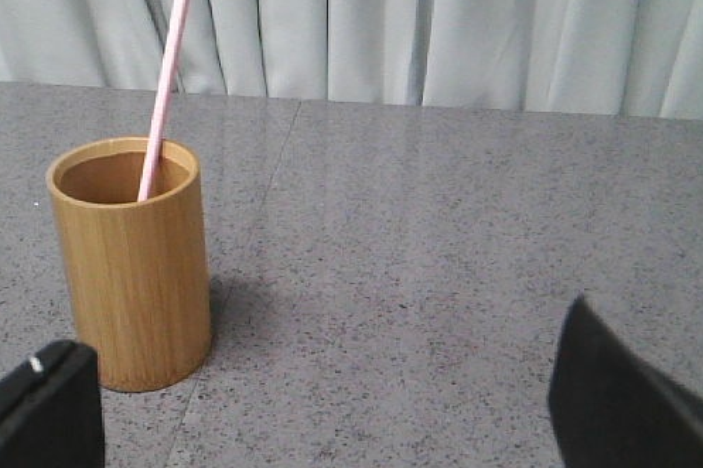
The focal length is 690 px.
The overall length of the tan bamboo holder works out to 15 centimeters.
The estimated width of the tan bamboo holder is 8 centimeters.
